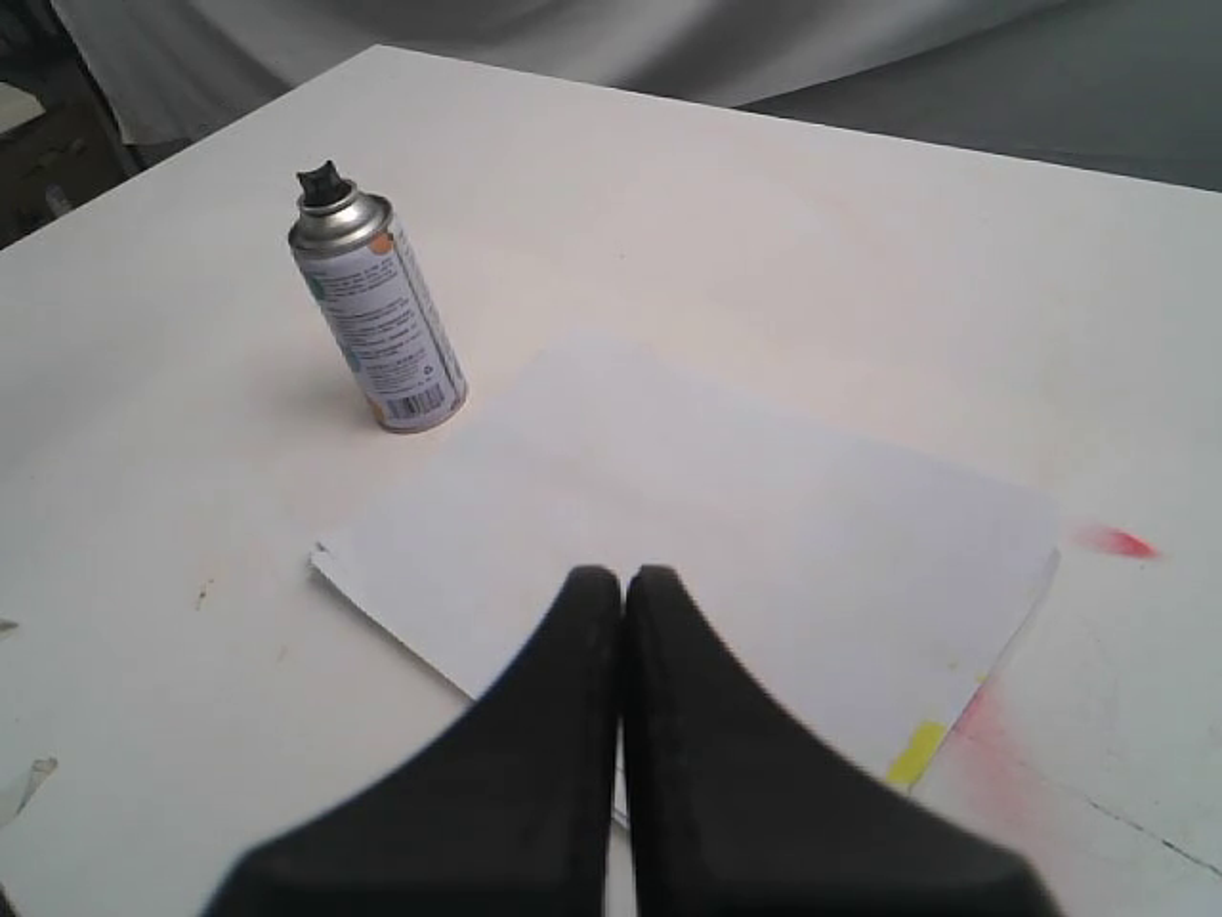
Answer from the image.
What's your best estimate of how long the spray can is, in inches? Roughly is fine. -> 6 inches
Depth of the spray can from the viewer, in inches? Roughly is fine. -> 19 inches
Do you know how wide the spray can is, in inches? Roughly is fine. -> 2 inches
